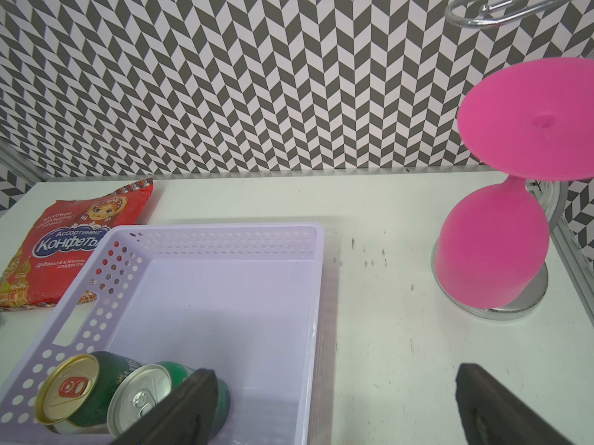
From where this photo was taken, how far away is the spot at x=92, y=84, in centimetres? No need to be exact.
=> 49
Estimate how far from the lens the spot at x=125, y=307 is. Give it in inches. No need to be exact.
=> 16
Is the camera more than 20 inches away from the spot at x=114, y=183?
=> Yep.
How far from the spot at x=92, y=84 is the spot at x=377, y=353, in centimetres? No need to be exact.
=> 63
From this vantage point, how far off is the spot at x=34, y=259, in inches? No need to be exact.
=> 17
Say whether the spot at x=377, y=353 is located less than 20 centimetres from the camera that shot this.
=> Nope.
